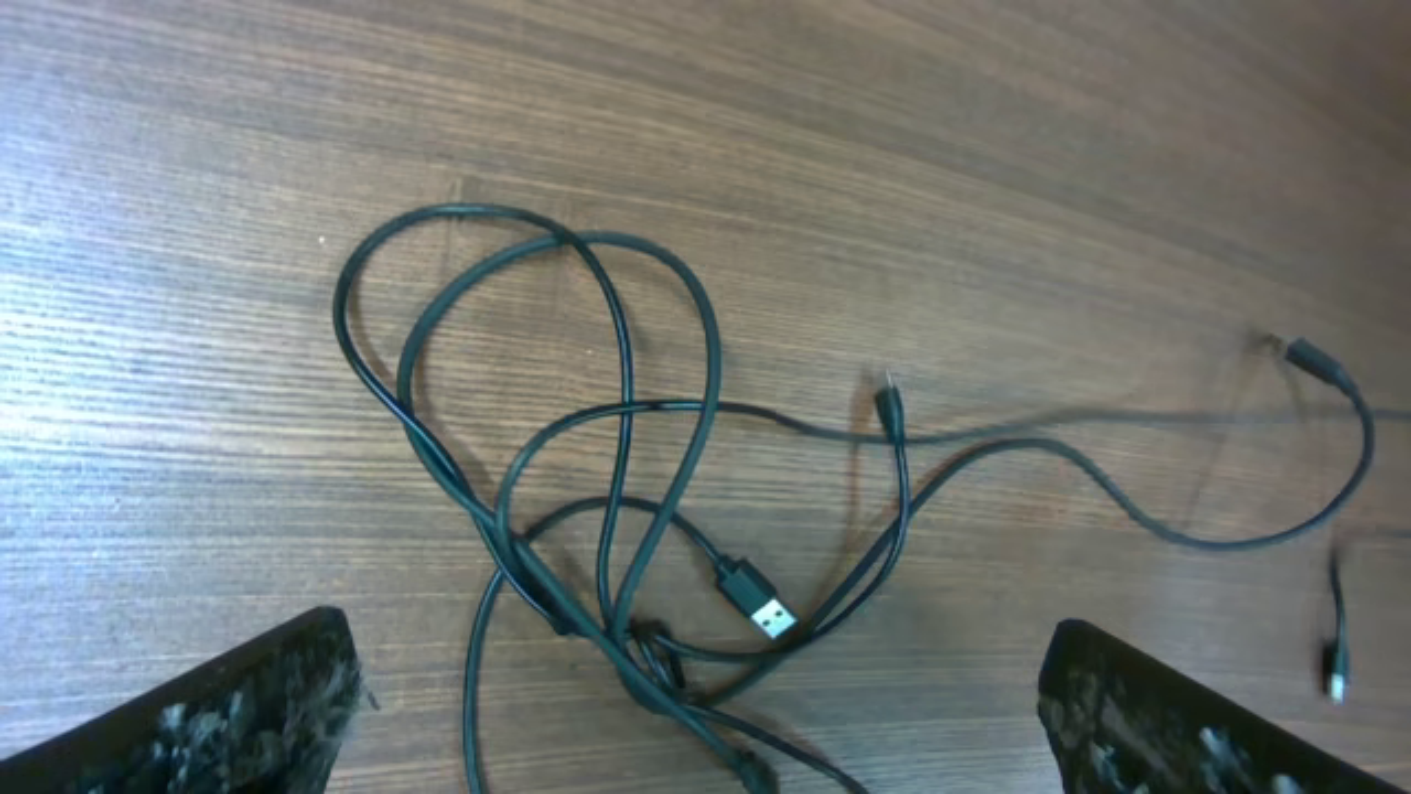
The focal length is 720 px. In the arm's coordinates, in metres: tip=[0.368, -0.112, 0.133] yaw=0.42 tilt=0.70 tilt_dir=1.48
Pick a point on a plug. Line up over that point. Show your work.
Plug: pixel (741, 583)
Going straight down, the gripper lands at: (534, 562)
Error right in the picture ≈ 0.072 m
Error up in the picture ≈ -0.009 m
Picture right, in the arm's axes = (cos(yaw), sin(yaw)) = (cos(0.42), sin(0.42)) = (0.913, 0.408)
Picture up, in the arm's axes = (-sin(yaw), cos(yaw)) = (-0.408, 0.913)
Move = error right × picture right + error up × picture up = 0.072 × (0.913, 0.408) + (-0.009) × (-0.408, 0.913) = (0.069, 0.021) m
New position = tip + move = (0.368, -0.112) + (0.069, 0.021) = (0.437, -0.091) m
Distance to move = √(0.069² + 0.021²) = 0.072 m
Lined up before the move (within 0.02 m)? 0.072 ≥ 0.02, so no
